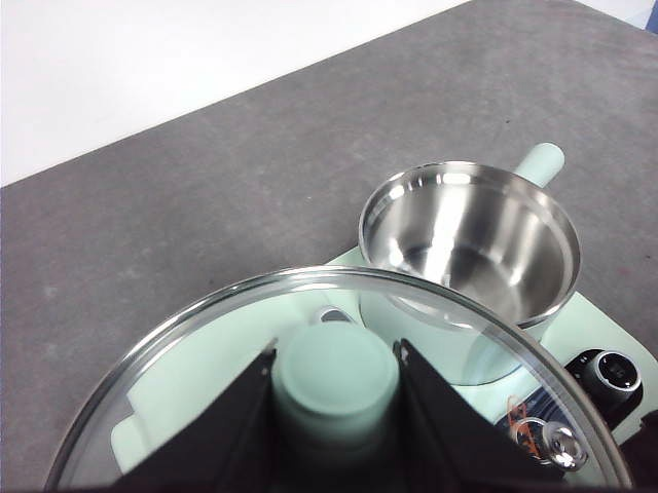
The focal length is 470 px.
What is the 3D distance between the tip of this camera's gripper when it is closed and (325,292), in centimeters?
5.5

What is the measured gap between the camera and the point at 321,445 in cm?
10.0

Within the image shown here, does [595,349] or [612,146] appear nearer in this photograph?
[595,349]

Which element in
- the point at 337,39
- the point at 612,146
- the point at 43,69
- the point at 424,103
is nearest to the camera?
the point at 43,69

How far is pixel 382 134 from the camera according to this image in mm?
631

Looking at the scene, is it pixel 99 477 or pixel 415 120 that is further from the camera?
pixel 415 120

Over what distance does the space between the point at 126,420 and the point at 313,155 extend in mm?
499

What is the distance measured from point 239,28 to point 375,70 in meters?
0.214

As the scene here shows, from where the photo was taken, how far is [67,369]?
1.410 ft

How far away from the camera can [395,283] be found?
0.175 m

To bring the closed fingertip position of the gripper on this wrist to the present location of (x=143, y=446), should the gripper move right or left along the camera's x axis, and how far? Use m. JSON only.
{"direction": "left", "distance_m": 0.055}

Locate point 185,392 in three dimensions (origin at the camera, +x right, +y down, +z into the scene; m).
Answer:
(-0.047, 0.045, 0.145)

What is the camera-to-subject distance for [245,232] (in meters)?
0.527

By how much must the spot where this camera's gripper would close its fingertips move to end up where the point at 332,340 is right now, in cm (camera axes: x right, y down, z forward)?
(-0.2, -0.8, -1.3)

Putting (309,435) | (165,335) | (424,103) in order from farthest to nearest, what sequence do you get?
(424,103) → (165,335) → (309,435)

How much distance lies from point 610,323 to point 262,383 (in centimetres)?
37.6

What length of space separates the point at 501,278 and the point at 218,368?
0.293 meters

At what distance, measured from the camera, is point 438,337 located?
10.83 inches

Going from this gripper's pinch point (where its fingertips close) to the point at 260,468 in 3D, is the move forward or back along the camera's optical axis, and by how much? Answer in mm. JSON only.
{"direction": "back", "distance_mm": 33}

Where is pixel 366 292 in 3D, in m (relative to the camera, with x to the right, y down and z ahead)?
(0.011, 0.017, 0.176)

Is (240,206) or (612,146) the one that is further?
(612,146)

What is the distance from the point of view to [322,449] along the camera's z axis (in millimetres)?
100

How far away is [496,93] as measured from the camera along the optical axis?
0.679 meters

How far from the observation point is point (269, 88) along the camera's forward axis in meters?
0.703

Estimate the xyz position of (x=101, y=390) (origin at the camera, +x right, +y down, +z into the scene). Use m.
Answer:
(-0.071, 0.044, 0.142)

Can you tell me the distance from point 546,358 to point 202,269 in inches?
15.97

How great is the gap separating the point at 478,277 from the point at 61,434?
0.375 meters
